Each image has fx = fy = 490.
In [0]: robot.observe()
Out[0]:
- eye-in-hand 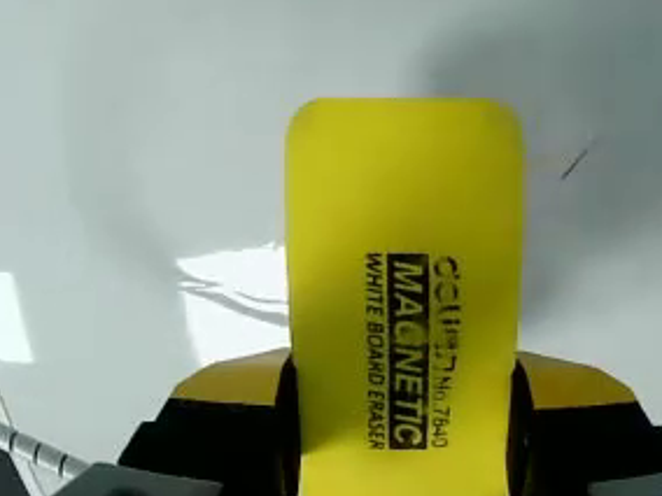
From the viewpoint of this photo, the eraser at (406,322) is 9.3 centimeters away.
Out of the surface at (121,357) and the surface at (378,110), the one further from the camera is the surface at (121,357).
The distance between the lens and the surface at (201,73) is 19.0 centimeters.
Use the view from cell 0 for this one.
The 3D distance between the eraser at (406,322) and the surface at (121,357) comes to 18.0 centimeters.
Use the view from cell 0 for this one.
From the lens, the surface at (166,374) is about 22.0 centimeters away.
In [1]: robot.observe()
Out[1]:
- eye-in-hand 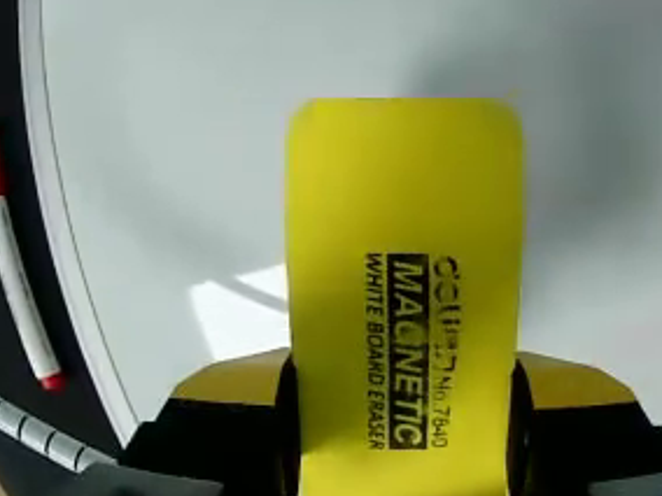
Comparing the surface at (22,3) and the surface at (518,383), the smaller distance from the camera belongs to the surface at (518,383).
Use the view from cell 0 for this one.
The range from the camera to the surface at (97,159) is 20.7 centimeters.
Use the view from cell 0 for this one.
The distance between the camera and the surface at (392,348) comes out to 9.4 centimeters.
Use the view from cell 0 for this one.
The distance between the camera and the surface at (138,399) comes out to 22.7 centimeters.
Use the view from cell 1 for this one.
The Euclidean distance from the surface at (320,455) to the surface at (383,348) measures 2.9 centimeters.
